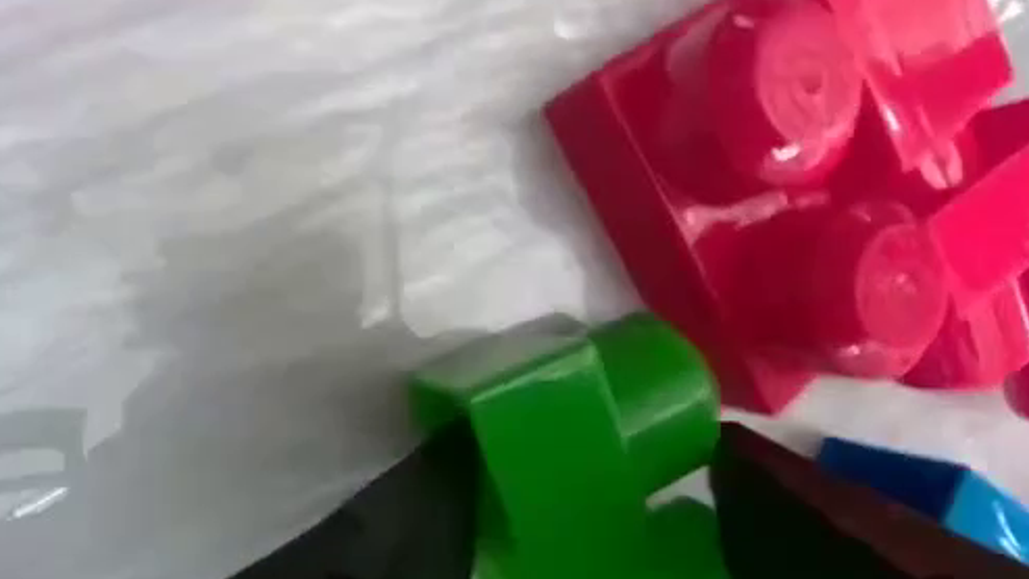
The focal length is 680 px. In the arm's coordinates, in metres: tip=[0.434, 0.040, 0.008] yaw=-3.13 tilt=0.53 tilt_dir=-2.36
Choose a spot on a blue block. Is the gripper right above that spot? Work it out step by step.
Blue block: at (930, 484)
Where the gripper would land: (583, 465)
Error right in the image: about 0.059 m
Error up in the image: about -0.005 m
Image right, in the arm's axes = (cos(yaw), sin(yaw)) = (cos(-3.13), sin(-3.13)) = (-1.000, -0.012)
Image up, in the arm's axes = (-sin(yaw), cos(yaw)) = (0.012, -1.000)
Move = error right * image right + error up * image up = 0.059 * (-1.000, -0.012) + (-0.005) * (0.012, -1.000) = (-0.059, 0.004) m
New position = tip + move = (0.434, 0.040) + (-0.059, 0.004) = (0.375, 0.044) m
Distance to move = sqrt((-0.059)^2 + 0.004^2) = 0.059 m
Lined up (within 0.02 m)? 0.059 >= 0.02, so no
